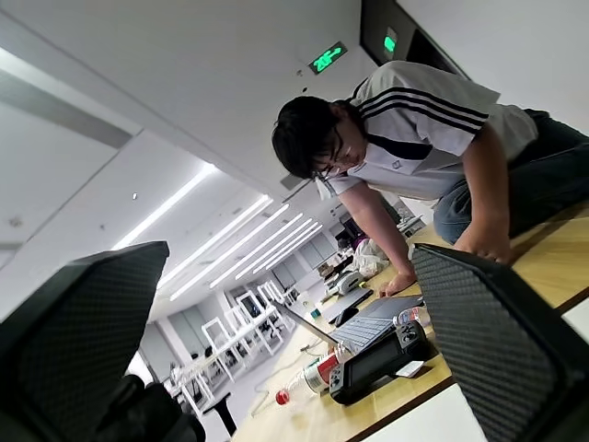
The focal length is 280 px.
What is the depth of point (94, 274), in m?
0.060
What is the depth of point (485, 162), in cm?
64.7
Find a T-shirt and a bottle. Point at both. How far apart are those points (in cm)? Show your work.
T-shirt: pixel (421, 112), depth ≈ 70.5 cm
Bottle: pixel (418, 313), depth ≈ 56.0 cm
Gap in the image plane ≈ 47.3 cm
Depth gap = 70.5 - 56.0 = 14.5 cm
Straight-line distance = sqrt(gap in the image plane^2 + depth gap^2) = sqrt(47.3^2 + 14.5^2) = 49.5 cm
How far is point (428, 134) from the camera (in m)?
0.727
